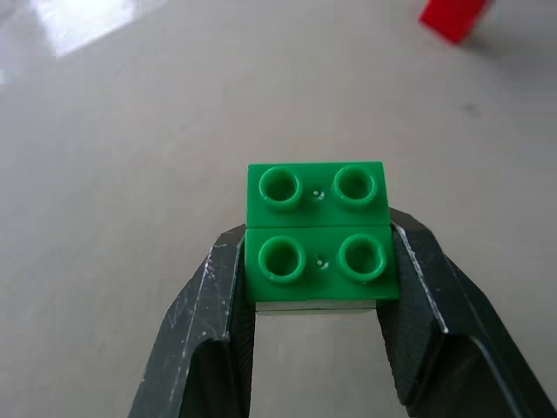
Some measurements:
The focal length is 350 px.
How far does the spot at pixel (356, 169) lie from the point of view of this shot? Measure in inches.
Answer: 3.3
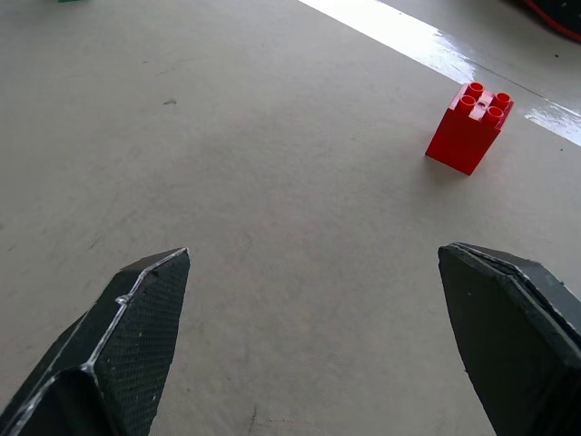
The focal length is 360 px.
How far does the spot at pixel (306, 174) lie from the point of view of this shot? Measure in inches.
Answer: 8.1
